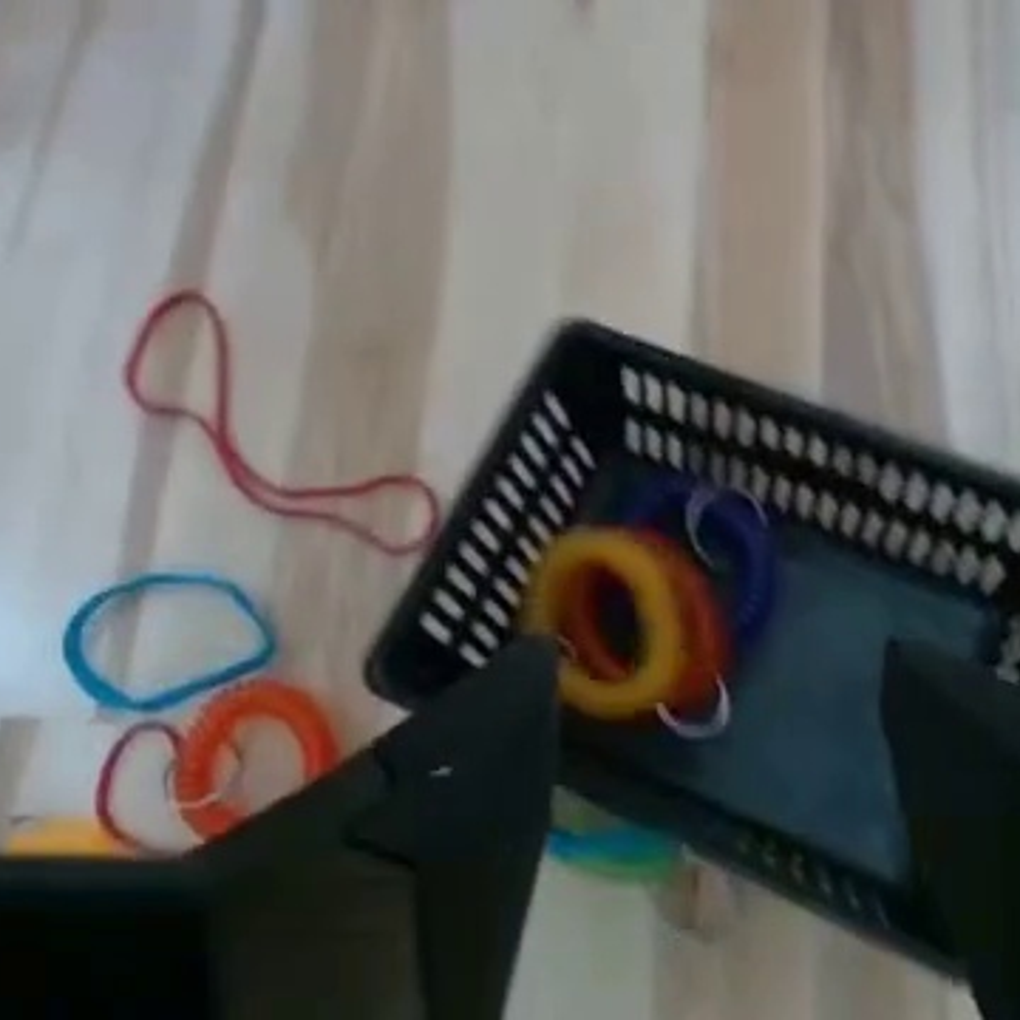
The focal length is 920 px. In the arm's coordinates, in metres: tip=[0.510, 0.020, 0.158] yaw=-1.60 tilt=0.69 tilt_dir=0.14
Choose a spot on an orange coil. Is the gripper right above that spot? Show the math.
Orange coil: at (259, 698)
Where the gripper would land: (752, 754)
Gap right in the image ≈ -0.152 m
Gap up in the image ≈ 0.018 m
Image right, in the arm's axes = (cos(yaw), sin(yaw)) = (cos(-1.60), sin(-1.60)) = (-0.029, -1.000)
Image up, in the arm's axes = (-sin(yaw), cos(yaw)) = (1.000, -0.029)
Move = gap right * image right + gap up * image up = -0.152 * (-0.029, -1.000) + 0.018 * (1.000, -0.029) = (0.022, 0.151) m
New position = tip + move = (0.510, 0.020) + (0.022, 0.151) = (0.532, 0.171) m
Length of the move = sqrt(0.022^2 + 0.151^2) = 0.153 m
Lined up (within 0.02 m)? 0.153 >= 0.02, so no
